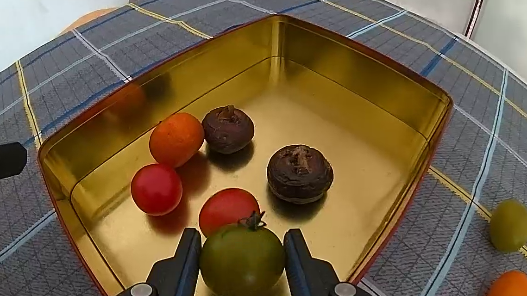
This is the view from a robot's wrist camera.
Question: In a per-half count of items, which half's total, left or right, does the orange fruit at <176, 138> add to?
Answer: left

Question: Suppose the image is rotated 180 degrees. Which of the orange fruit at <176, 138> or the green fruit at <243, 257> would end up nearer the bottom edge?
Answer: the orange fruit

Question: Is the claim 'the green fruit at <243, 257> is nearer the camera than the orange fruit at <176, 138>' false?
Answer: no

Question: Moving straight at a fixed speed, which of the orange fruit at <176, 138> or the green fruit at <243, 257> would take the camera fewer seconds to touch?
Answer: the green fruit

